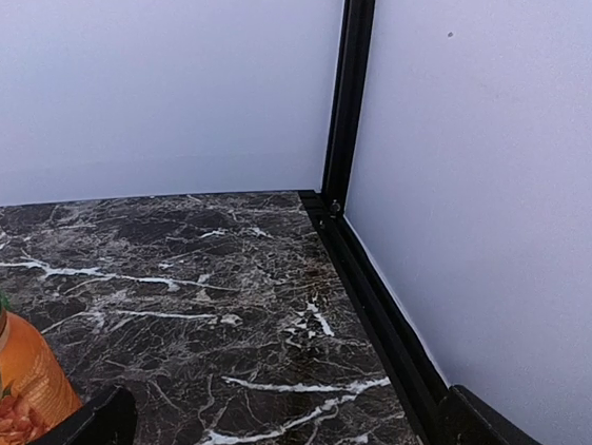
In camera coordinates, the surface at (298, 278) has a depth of 12.9 in.
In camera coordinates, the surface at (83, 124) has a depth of 15.5 in.
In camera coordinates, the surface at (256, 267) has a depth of 13.3 in.
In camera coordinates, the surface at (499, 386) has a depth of 8.7 in.
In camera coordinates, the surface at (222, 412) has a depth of 8.1 in.
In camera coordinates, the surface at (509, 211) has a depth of 8.7 in.
